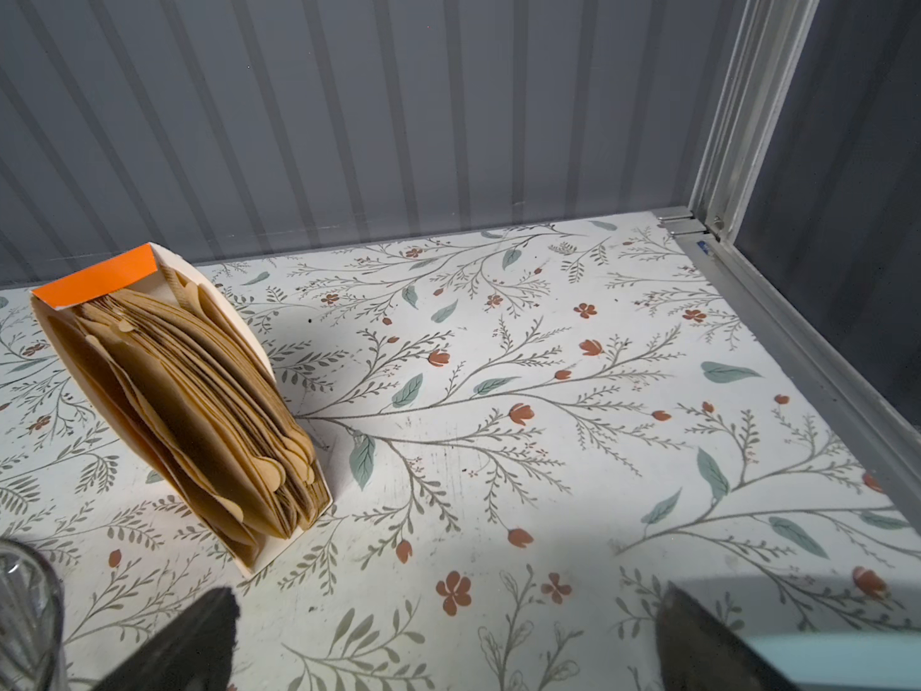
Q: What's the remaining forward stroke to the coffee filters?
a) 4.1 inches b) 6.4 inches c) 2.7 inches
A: a)
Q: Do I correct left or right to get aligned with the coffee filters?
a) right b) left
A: b)
